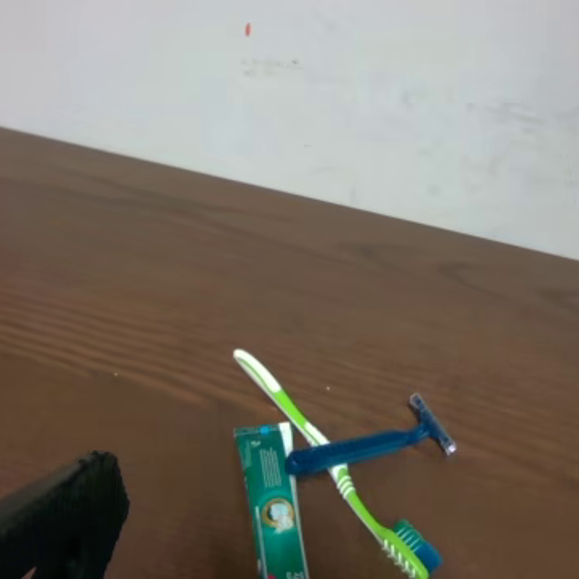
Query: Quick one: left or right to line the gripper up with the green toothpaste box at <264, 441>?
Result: left
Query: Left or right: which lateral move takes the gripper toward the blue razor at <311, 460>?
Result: left
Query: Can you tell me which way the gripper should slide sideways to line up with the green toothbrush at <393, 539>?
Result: right
